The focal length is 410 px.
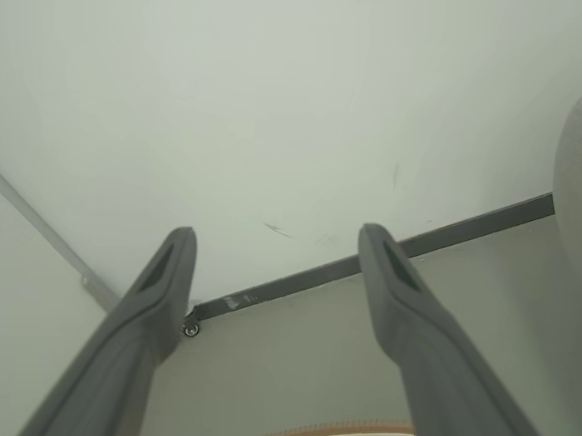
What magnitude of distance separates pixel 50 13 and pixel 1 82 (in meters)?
0.19

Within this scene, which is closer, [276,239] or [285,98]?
[285,98]

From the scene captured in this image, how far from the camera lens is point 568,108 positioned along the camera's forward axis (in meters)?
0.69

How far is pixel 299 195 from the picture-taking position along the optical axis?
2.697 ft

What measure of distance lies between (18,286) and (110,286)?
226 millimetres

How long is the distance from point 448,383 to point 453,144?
727 mm

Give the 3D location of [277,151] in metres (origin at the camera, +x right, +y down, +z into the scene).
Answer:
(-0.024, -0.123, 0.779)

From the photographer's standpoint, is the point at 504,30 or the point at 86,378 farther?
the point at 504,30

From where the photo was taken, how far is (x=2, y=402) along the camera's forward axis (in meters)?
0.70

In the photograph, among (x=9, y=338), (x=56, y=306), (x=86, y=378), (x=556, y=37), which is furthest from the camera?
(x=56, y=306)

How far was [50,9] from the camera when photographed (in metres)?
0.69

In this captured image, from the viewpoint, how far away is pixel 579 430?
1.629 feet

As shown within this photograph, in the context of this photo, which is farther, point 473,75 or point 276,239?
point 276,239

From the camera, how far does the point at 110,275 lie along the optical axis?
39.57 inches

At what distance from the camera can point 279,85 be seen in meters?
0.72

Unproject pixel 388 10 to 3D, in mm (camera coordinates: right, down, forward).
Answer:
(143, -303, 642)

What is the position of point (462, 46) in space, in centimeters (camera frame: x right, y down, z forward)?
(25.5, -25.5, 65.6)

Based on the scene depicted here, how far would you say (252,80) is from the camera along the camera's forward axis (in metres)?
0.72

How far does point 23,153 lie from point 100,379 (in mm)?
964

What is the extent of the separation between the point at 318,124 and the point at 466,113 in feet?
0.78

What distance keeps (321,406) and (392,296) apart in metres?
0.68

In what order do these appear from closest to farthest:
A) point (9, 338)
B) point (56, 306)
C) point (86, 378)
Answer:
1. point (86, 378)
2. point (9, 338)
3. point (56, 306)

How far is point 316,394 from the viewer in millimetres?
718
